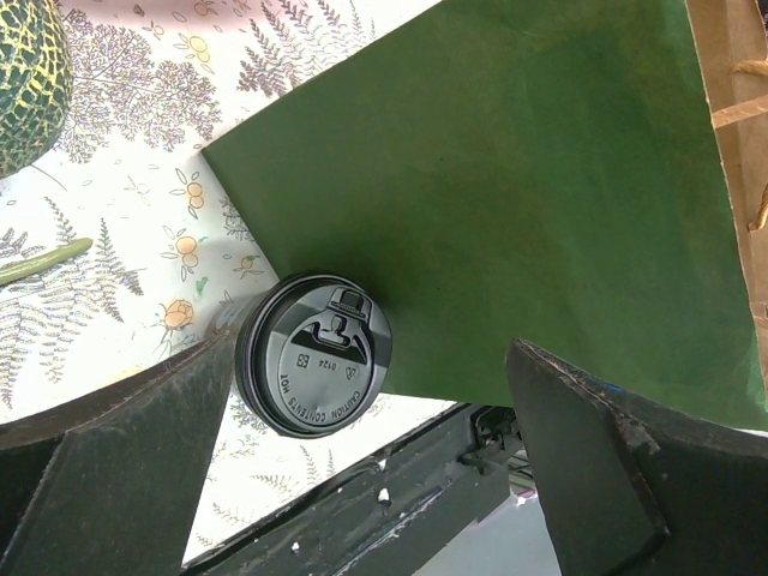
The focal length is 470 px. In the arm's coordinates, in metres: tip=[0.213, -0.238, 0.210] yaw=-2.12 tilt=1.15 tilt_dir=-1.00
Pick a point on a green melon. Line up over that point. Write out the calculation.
Green melon: at (36, 66)
Spot straight below the gripper: (157, 339)
Error right in the image ≈ -0.080 m
Error up in the image ≈ 0.099 m
Image right, in the arm's axes = (cos(yaw), sin(yaw)) = (cos(-2.12), sin(-2.12)) = (-0.522, -0.853)
Image up, in the arm's axes = (-sin(yaw), cos(yaw)) = (0.853, -0.522)
Move = error right × image right + error up × image up = -0.080 × (-0.522, -0.853) + 0.099 × (0.853, -0.522) = (0.126, 0.017) m
Goal = tip + move = (0.213, -0.238) + (0.126, 0.017) = (0.339, -0.221) m
Distance to move = √(0.126² + 0.017²) = 0.127 m
Lined up already (within 0.02 m)? 0.127 ≥ 0.02, so no
